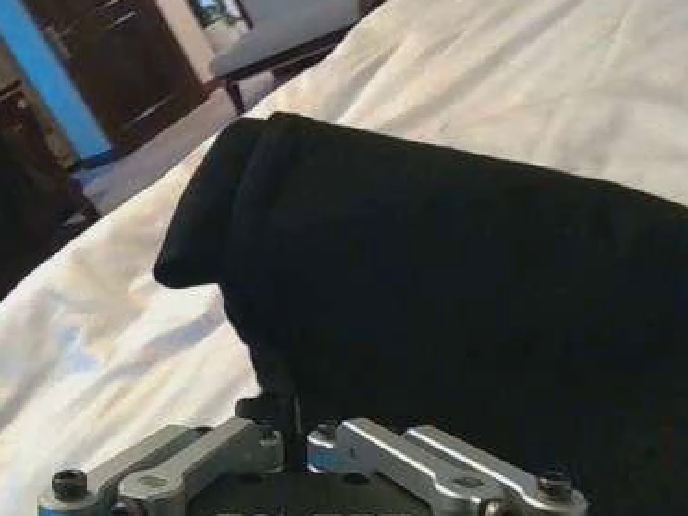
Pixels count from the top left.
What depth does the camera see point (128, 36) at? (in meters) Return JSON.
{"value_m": 4.58}

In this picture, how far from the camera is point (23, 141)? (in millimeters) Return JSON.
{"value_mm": 3195}

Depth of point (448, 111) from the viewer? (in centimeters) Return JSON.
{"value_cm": 61}

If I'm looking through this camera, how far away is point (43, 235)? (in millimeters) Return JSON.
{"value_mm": 3261}

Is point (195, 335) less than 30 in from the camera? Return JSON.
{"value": true}

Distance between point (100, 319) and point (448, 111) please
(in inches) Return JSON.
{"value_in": 13}

